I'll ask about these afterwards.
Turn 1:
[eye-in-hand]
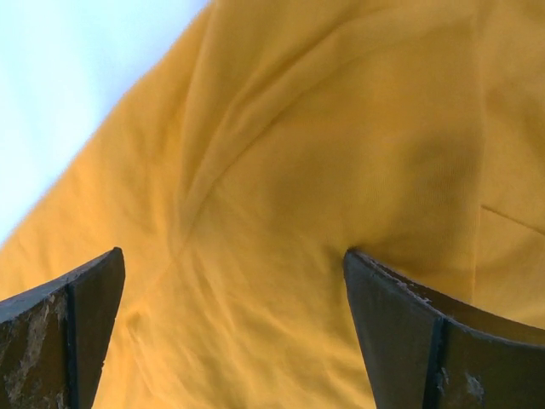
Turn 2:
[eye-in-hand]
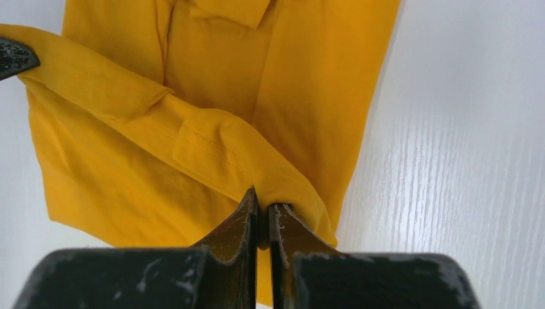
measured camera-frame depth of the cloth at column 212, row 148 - 14.7 centimeters
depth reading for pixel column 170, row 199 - 19.1 centimeters
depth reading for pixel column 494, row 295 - 17.7 centimeters
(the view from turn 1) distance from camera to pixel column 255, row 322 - 17.0 centimeters
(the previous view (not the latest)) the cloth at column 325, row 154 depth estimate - 14.0 centimeters
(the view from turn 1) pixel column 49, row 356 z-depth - 8.5 centimeters
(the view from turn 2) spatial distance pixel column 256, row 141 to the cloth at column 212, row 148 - 2.4 centimeters
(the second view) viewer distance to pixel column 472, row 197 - 17.4 centimeters
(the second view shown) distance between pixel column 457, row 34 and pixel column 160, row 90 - 18.3 centimeters
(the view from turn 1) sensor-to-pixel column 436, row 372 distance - 8.4 centimeters
